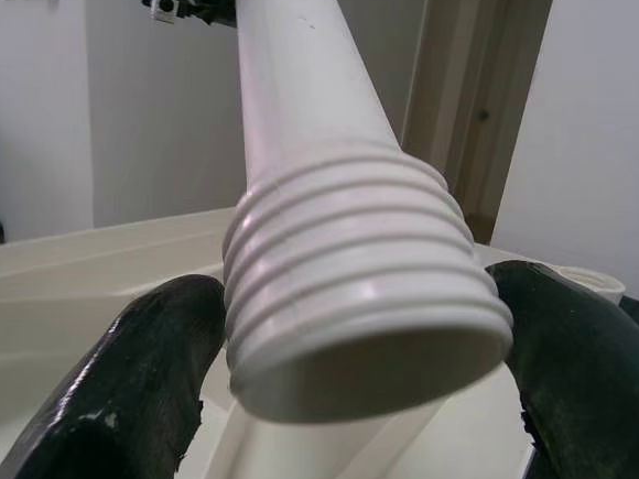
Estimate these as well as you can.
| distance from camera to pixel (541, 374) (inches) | 2.9 |
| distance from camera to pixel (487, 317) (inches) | 2.7 |
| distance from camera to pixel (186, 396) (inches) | 2.8 |
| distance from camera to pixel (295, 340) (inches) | 2.4 |
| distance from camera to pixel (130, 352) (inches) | 2.5 |
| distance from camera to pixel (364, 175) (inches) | 2.8 |
